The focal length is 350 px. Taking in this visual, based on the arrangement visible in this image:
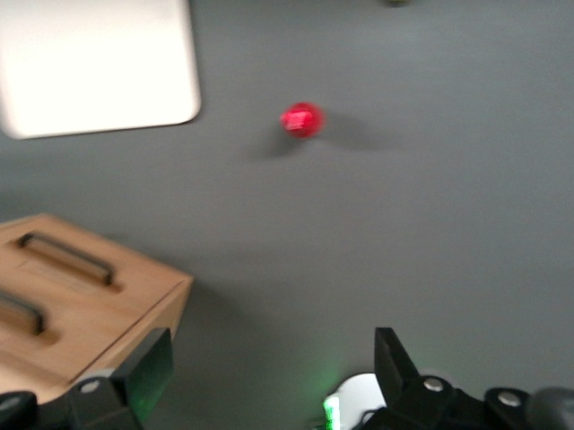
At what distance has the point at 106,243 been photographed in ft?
2.264

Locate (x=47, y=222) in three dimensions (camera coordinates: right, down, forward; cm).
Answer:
(-48.2, 1.4, 67.7)

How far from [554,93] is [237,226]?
0.583 meters

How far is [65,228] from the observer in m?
0.683

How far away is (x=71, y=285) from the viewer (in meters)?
0.549

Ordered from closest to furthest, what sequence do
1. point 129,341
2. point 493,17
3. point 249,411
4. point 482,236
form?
point 129,341 < point 493,17 < point 482,236 < point 249,411

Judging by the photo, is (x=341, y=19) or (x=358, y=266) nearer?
(x=341, y=19)

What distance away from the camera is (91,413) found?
0.081 m

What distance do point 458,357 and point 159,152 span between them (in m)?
0.705

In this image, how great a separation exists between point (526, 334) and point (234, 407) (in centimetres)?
61.8

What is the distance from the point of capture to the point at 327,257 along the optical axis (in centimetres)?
65.8

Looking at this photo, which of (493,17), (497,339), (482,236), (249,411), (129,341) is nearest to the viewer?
(129,341)

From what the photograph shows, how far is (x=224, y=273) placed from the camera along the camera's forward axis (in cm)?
68.6

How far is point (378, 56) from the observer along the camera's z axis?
22.30 inches

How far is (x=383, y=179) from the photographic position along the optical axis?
2.011 feet

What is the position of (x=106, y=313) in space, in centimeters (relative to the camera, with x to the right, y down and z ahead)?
(-28.3, 15.1, 52.5)

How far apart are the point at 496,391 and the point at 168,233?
25.87 inches

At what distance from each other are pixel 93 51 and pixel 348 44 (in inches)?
17.62

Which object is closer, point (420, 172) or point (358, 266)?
point (420, 172)

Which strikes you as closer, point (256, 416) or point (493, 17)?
point (493, 17)

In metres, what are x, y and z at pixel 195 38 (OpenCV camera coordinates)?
(-0.163, -0.303, 0.587)

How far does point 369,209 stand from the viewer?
0.628 metres

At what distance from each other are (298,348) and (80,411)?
67.0cm
